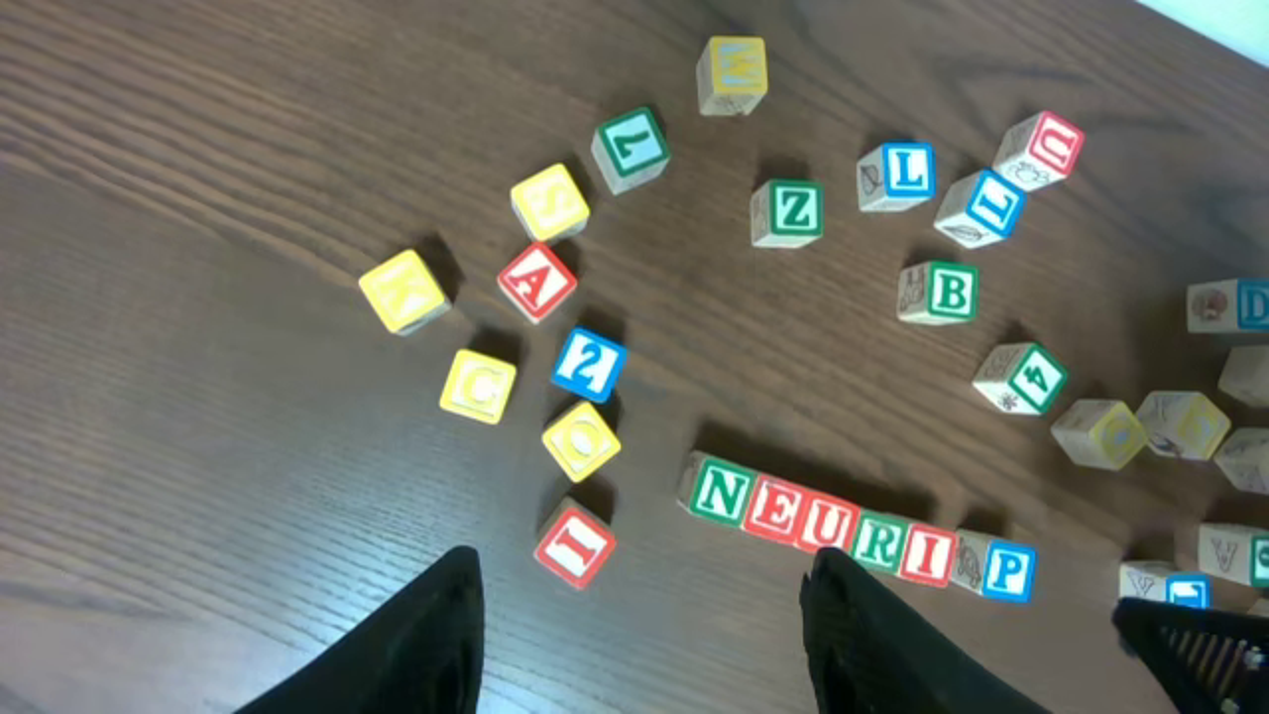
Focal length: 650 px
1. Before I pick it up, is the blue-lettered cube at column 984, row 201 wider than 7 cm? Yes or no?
No.
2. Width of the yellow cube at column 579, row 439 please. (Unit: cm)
About 2.9 cm.
